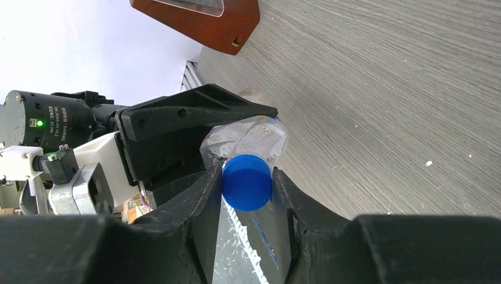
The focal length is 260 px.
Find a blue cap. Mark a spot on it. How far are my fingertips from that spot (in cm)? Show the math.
Where the fingertips would meet: pixel (246, 171), depth ~ 14.9 cm
Blue cap: pixel (247, 186), depth ~ 13.8 cm
Forward = object depth - fingertip depth = 13.8 - 14.9 = -1.1 cm
Right of the fingertips ~ 0.1 cm
Down from the fingertips ~ 0.7 cm
Distance = sqrt(forward**2 + right**2 + down**2) = sqrt((-1.1)**2 + 0.1**2 + 0.7**2) = 1.3 cm
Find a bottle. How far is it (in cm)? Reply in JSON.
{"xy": [247, 141], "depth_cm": 21.3}
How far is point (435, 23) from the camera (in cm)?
21.5
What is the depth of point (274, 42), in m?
0.407
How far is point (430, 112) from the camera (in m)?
0.218
